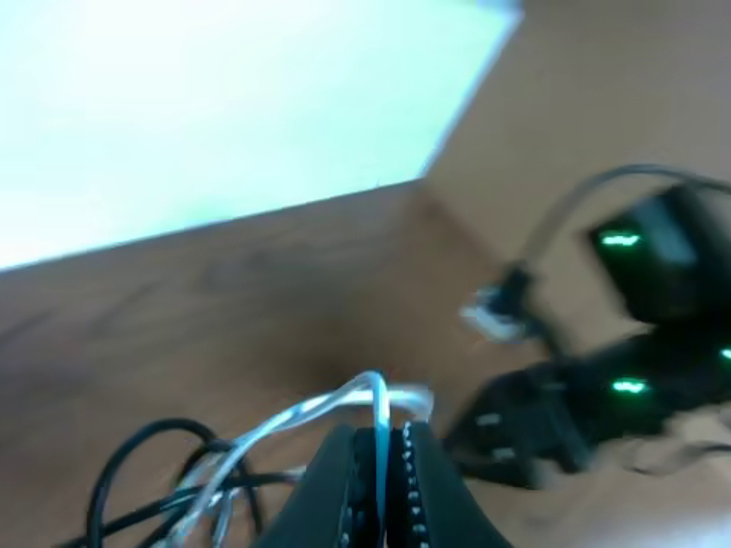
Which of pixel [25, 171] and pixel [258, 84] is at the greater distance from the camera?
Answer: pixel [258, 84]
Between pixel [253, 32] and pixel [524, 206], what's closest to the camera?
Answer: pixel [253, 32]
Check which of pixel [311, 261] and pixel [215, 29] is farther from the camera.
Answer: pixel [311, 261]
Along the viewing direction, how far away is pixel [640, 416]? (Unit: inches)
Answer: 10.7
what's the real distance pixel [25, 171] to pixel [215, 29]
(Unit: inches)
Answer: 8.4
